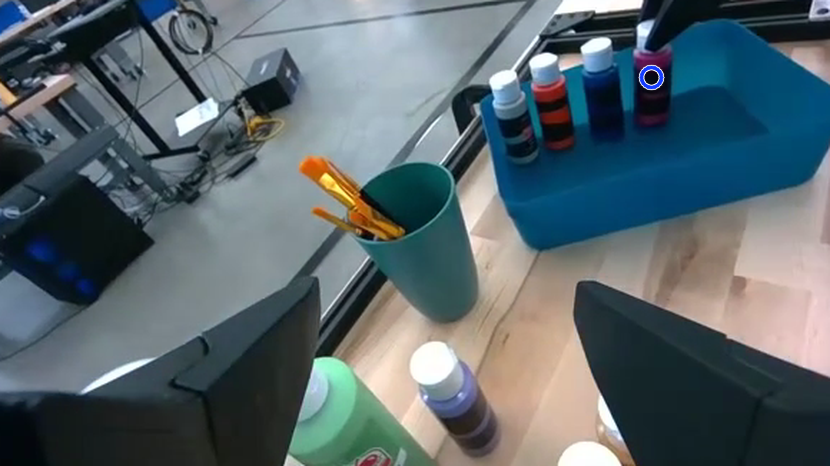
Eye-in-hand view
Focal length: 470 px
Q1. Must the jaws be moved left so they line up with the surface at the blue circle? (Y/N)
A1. N.

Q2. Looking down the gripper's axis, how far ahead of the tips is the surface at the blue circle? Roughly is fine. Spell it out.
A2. Three hundred sixty millimetres.

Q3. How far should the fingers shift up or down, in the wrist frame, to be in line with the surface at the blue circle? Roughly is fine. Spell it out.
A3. Up: thirty-one millimetres.

